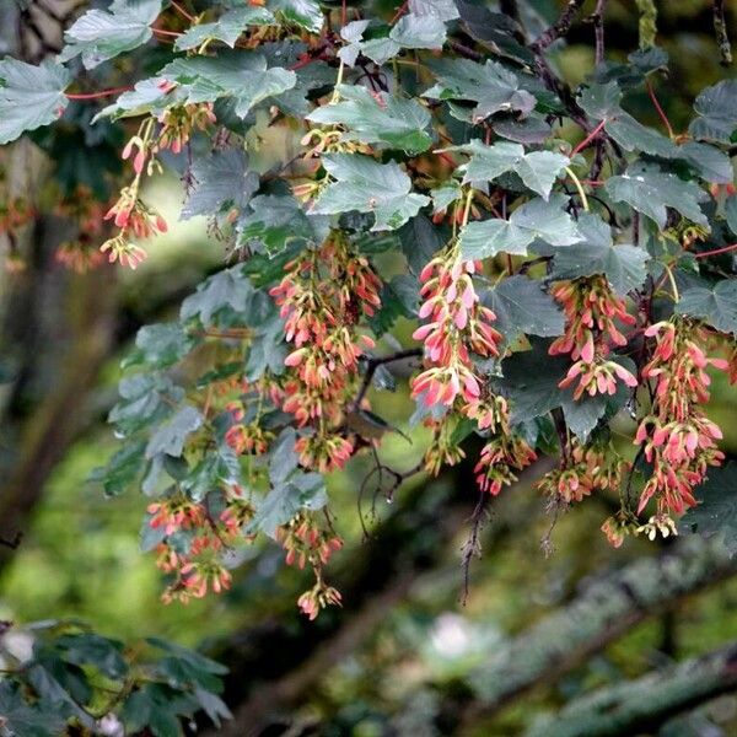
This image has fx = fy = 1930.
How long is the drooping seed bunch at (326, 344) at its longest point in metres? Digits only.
0.18
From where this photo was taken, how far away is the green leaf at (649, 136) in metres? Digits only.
1.47
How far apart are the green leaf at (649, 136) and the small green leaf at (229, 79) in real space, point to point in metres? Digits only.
0.32
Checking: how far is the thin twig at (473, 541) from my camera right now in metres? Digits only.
1.53
